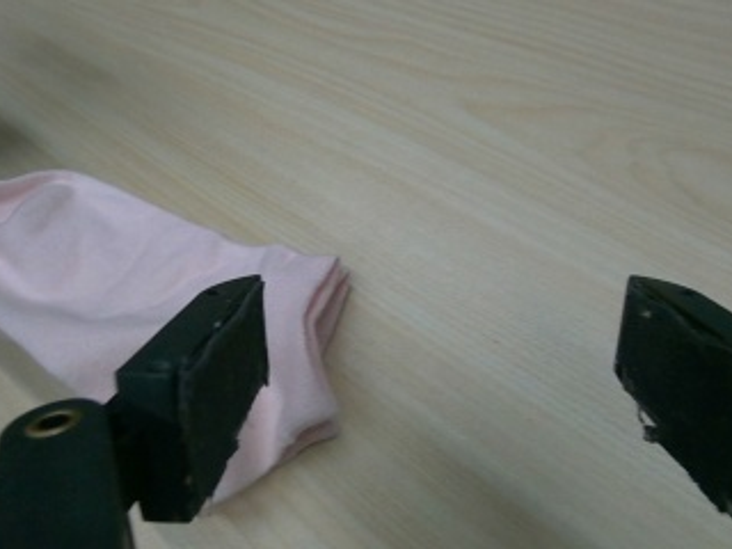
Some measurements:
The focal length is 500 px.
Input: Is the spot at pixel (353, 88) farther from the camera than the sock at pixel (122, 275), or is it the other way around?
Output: spot at pixel (353, 88)
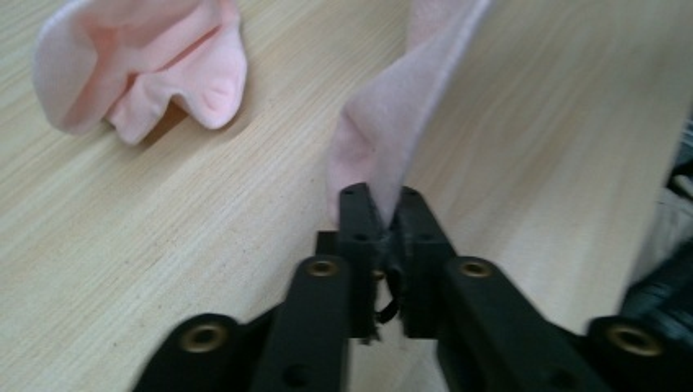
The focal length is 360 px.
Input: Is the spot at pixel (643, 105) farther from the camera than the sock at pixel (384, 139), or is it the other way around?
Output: spot at pixel (643, 105)
